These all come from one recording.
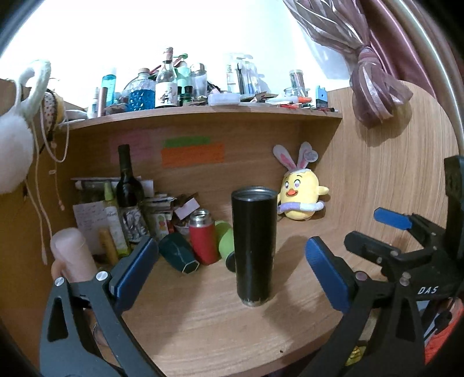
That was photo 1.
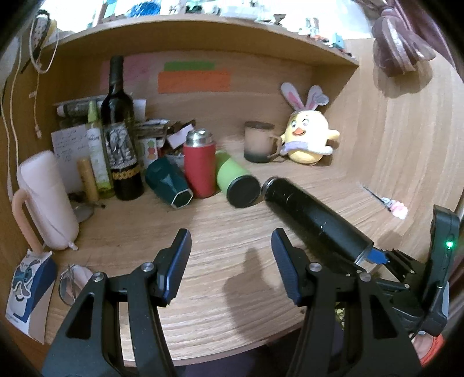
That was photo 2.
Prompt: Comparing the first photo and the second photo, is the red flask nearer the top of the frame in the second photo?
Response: yes

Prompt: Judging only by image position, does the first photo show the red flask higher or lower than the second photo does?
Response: lower

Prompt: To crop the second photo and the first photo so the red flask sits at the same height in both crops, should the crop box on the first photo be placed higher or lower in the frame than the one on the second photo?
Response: lower

